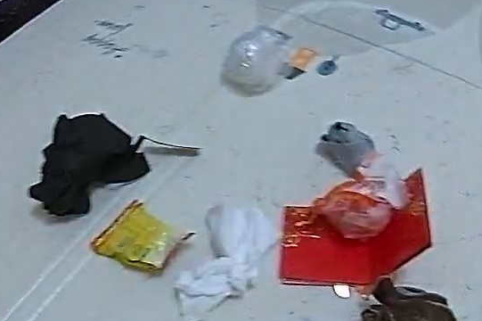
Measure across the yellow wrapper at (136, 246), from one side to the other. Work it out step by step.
Actual size ≈ 5.2 cm
Opposite edges: (125, 264), (155, 216)
Apparent size = sqrt((155 - 125)^2 + (264 - 216)^2) = 57 px
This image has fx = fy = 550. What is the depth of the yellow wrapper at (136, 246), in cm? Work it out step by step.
Depth = focal length * actual size / apparent size = 550 * 5.2 / 57 = 50.2 cm
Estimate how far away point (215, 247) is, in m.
0.509
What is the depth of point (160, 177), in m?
0.568
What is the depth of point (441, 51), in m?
0.651
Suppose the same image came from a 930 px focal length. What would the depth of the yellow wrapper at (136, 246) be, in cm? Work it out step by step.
Depth = focal length * actual size / apparent size = 930 * 5.2 / 57 = 84.8 cm
